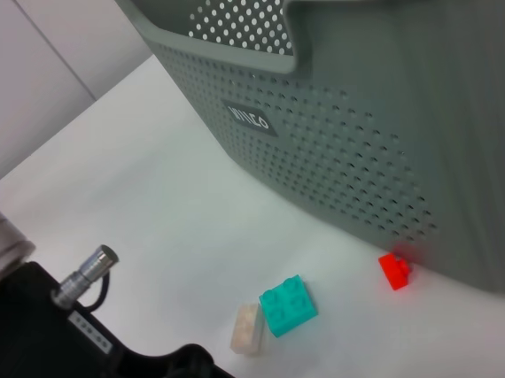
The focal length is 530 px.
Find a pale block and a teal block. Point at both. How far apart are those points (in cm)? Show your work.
Pale block: at (247, 327), depth ≈ 35.4 cm
Teal block: at (289, 305), depth ≈ 34.7 cm
Offset across the image ≈ 3.1 cm
Depth offset = 35.4 - 34.7 = 0.7 cm
Distance = sqrt(offset across the image^2 + depth offset^2) = sqrt(3.1^2 + 0.7^2) = 3.2 cm
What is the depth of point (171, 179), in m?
0.54
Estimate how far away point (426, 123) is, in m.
0.21
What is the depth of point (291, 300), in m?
0.35
